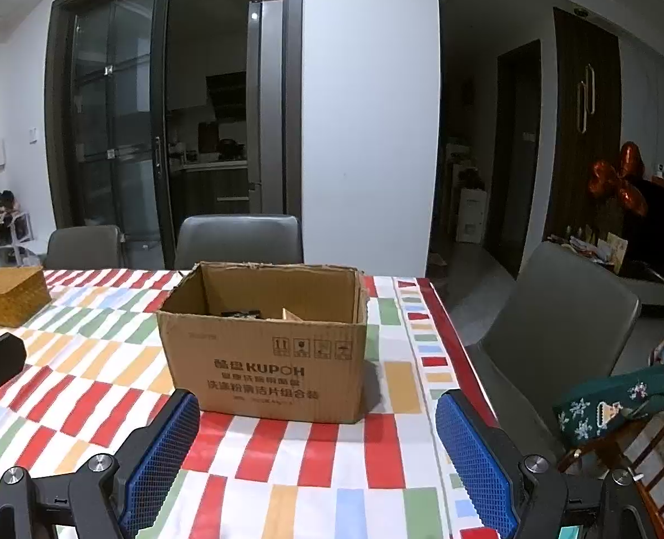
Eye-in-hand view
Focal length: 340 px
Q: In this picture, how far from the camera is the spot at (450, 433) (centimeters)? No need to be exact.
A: Approximately 10 centimetres.
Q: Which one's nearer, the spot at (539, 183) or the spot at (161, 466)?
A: The spot at (161, 466).
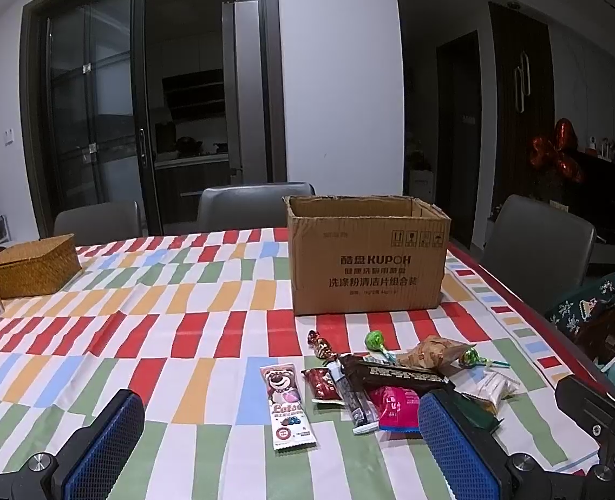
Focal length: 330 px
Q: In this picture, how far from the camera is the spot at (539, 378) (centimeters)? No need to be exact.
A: Approximately 34 centimetres.
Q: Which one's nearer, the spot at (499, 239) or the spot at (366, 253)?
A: The spot at (366, 253).
